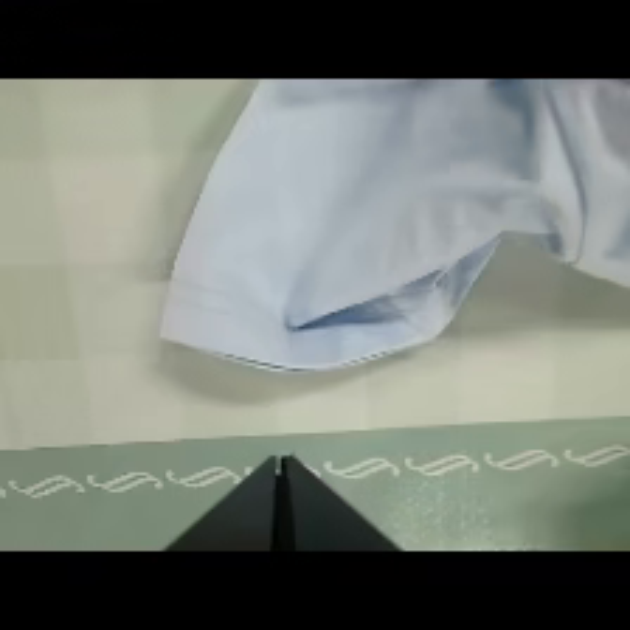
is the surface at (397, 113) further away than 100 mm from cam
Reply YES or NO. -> YES.
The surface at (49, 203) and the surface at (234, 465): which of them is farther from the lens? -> Looking at the surface at (49, 203) and the surface at (234, 465), the one further back is the surface at (234, 465).
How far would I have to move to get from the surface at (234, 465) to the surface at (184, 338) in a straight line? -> Between the surface at (234, 465) and the surface at (184, 338), the distance is 69 mm.
